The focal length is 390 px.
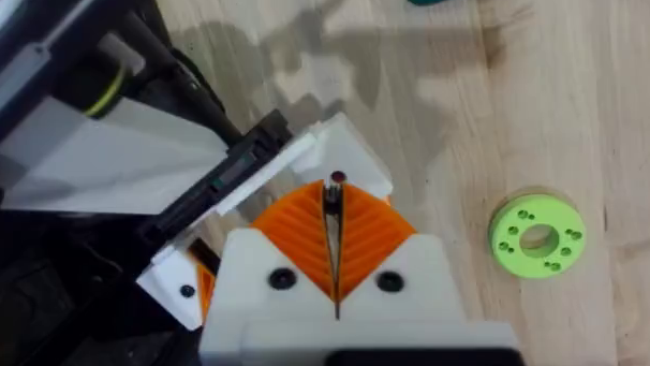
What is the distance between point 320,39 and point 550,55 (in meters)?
0.212

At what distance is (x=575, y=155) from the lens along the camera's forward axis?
38.0 centimetres

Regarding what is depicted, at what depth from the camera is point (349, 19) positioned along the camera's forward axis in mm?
361

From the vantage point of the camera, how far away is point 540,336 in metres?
0.448

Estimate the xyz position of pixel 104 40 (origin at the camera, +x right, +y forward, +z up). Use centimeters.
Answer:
(-6.2, 11.0, 4.0)

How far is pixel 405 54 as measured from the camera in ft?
1.201

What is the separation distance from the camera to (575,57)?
35.3 cm

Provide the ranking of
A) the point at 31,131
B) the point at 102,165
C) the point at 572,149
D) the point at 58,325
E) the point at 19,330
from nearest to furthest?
1. the point at 31,131
2. the point at 102,165
3. the point at 572,149
4. the point at 19,330
5. the point at 58,325

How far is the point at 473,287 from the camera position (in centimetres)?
43.6

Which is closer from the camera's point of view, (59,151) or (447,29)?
(59,151)

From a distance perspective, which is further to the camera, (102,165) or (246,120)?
(246,120)

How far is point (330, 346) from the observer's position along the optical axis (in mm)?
100

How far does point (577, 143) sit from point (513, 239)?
0.365 ft

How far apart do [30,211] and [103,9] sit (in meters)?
0.107

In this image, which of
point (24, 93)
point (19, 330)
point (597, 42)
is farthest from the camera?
point (19, 330)

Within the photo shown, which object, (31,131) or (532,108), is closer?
(31,131)

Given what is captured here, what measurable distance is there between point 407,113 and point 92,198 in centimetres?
28.9

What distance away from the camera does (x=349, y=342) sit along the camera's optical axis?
0.101m

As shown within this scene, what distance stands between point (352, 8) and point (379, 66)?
0.189 ft

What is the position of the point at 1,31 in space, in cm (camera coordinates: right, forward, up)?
(-7.5, 9.0, 3.5)

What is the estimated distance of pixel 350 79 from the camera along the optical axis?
379 millimetres

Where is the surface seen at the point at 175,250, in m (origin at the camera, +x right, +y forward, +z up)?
(-0.095, 0.251, -0.043)

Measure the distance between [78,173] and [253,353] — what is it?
0.342ft
